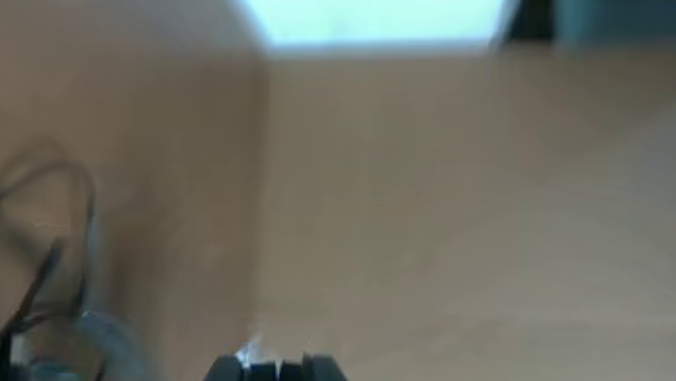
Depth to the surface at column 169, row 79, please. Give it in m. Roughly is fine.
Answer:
0.65 meters
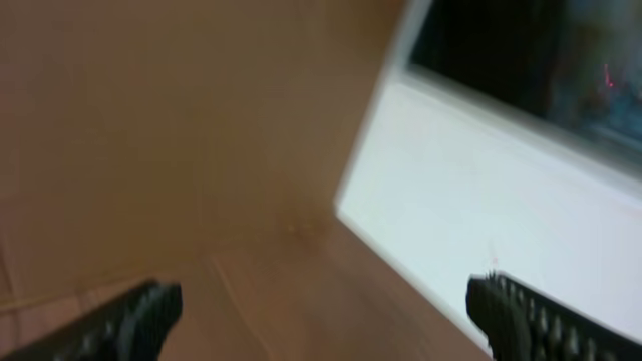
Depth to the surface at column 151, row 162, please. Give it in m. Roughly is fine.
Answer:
0.45 meters
